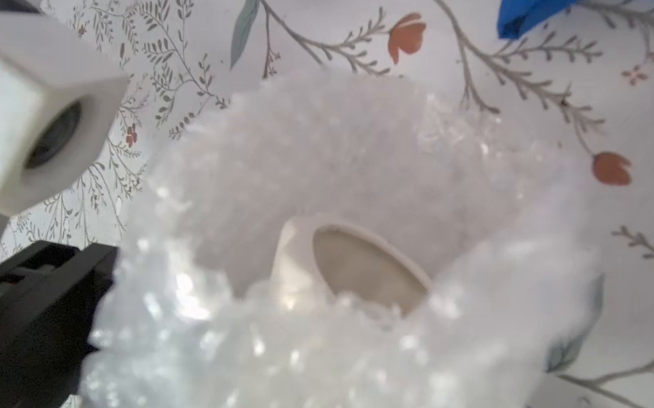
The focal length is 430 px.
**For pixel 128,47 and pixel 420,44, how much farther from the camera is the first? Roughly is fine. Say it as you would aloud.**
sixteen centimetres

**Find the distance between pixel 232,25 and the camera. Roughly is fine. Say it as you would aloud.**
twenty-three centimetres

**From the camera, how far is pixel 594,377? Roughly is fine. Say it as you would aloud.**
ten centimetres

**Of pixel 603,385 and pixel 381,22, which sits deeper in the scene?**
pixel 381,22

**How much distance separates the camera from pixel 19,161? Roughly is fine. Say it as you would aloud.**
nine centimetres

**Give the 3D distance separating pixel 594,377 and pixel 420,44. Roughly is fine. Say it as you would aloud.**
eleven centimetres

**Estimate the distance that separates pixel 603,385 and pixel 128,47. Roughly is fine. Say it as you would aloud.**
thirty-two centimetres

